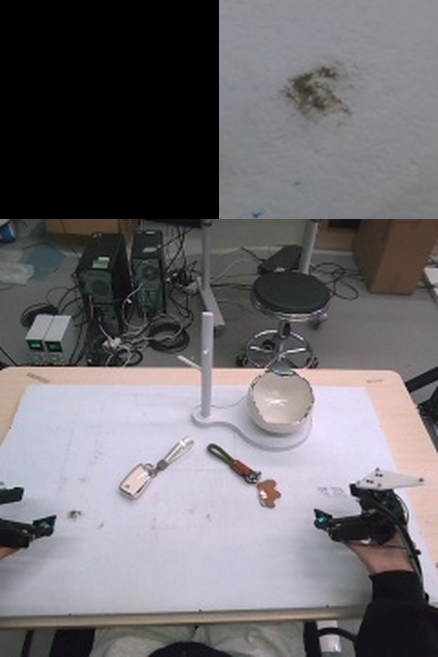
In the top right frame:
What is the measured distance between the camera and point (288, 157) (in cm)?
15.3

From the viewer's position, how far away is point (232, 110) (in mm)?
155

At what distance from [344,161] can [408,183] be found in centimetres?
2.2

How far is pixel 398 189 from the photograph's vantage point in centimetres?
15.9

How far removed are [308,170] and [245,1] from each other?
0.071 m

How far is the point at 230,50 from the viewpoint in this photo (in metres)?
0.165

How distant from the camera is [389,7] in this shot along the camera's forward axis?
19.5 centimetres

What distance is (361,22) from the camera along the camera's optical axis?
18.7cm

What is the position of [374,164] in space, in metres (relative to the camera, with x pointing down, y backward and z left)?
(0.018, -0.161, -0.014)

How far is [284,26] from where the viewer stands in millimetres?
177

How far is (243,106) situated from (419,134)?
6.2 centimetres

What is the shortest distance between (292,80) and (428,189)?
0.187ft

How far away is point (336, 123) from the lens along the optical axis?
6.45 inches

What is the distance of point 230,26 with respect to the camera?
17.0cm

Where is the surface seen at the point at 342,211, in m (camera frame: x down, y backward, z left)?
(0.031, -0.150, -0.003)

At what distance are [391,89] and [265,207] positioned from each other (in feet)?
0.212

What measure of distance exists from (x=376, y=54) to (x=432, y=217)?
0.201 ft

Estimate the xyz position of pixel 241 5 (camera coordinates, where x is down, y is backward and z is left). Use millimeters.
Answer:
(-40, -176, 34)
